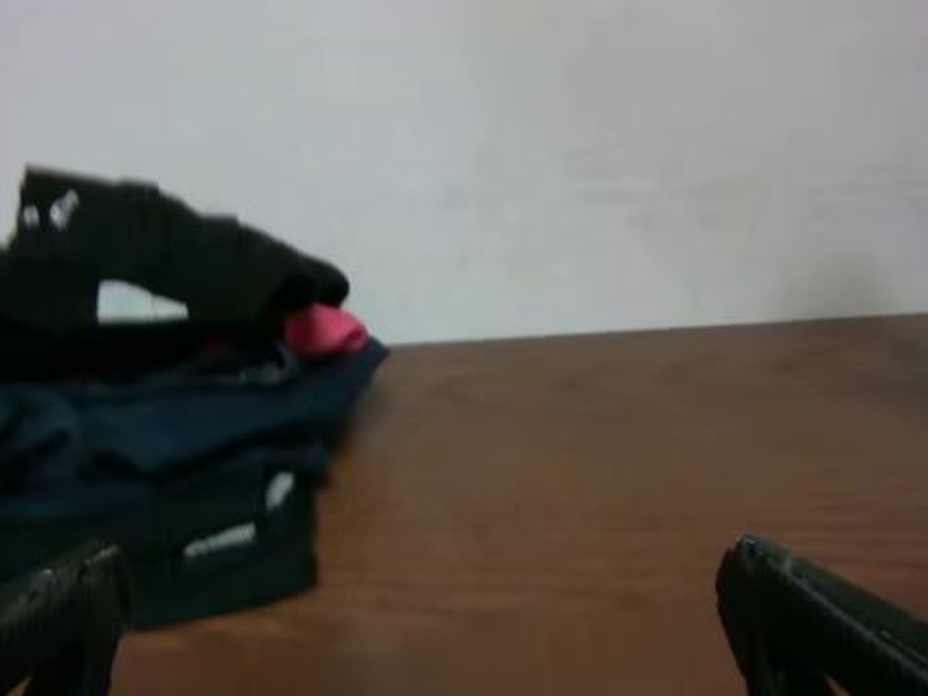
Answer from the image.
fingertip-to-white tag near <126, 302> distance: 313 mm
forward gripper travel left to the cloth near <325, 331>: 316 mm
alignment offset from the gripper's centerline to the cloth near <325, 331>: left 69 mm, down 104 mm
